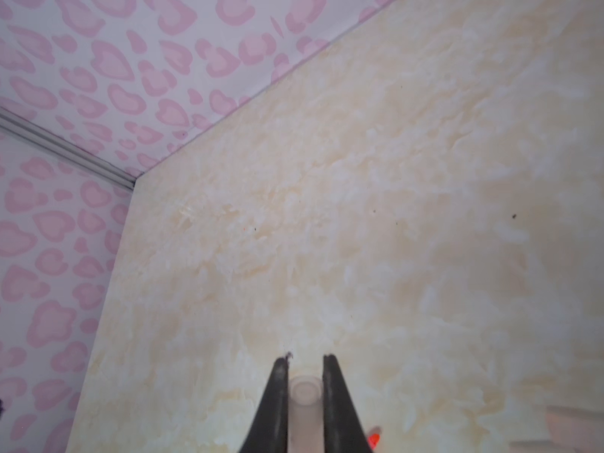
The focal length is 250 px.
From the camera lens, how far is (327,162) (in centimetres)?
35.8

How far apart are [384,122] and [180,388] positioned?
44.6 cm

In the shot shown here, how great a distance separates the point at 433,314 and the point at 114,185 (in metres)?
0.862

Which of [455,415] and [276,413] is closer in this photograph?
[276,413]

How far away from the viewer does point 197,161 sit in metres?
0.564

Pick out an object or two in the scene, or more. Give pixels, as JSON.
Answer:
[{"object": "clear cap", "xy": [304, 392]}]

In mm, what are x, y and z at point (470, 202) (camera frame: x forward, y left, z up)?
(244, -163, 22)

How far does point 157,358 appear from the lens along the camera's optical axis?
0.411 metres

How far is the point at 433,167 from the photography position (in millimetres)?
275

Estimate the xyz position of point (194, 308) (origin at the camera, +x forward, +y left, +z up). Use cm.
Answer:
(40.4, 17.0, -12.2)

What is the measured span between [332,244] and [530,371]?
198mm

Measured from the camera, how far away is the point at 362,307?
265 mm

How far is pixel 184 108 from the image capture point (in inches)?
22.89

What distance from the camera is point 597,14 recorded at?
0.788 feet

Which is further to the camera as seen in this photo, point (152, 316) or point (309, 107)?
point (152, 316)

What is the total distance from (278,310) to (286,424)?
25.0 centimetres

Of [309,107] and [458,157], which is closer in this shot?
[458,157]

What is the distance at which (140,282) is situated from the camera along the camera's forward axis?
0.520 m
